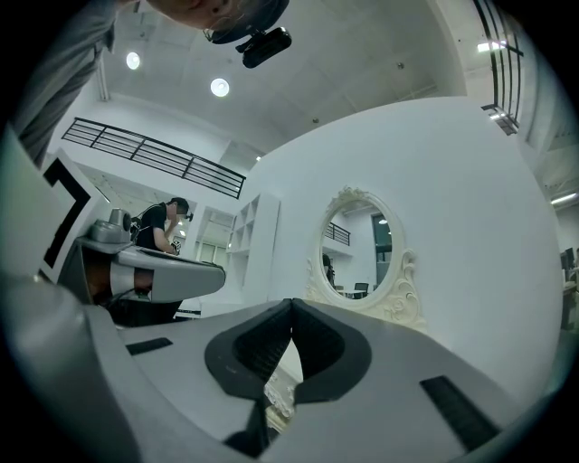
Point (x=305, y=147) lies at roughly 1.6 meters from the camera.
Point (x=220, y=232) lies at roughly 4.1 meters from the camera.
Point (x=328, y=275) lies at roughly 0.8 meters from the camera.
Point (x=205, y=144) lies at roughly 3.7 meters from the camera.
